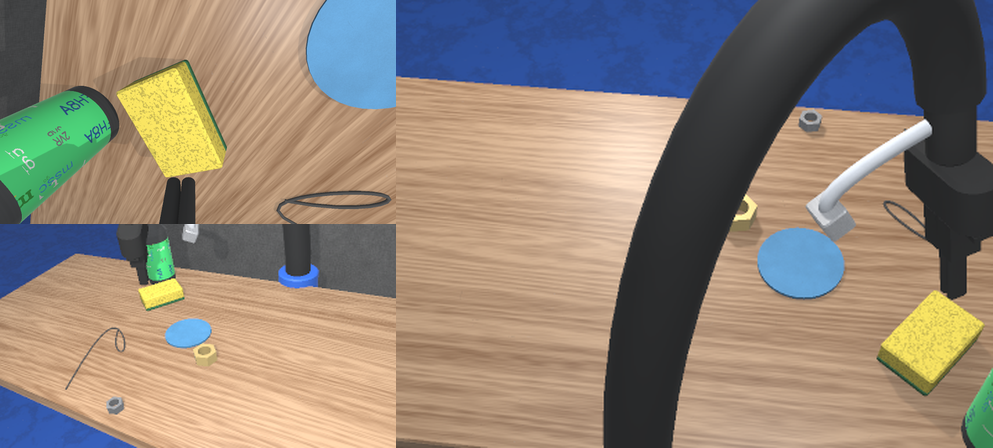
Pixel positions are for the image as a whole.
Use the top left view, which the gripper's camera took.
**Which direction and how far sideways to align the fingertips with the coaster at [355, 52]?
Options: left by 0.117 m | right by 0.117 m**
right by 0.117 m

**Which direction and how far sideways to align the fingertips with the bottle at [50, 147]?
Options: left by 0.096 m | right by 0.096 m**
left by 0.096 m

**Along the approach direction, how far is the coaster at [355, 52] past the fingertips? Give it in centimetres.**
1.5 cm

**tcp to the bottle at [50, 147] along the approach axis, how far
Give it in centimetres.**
0.9 cm

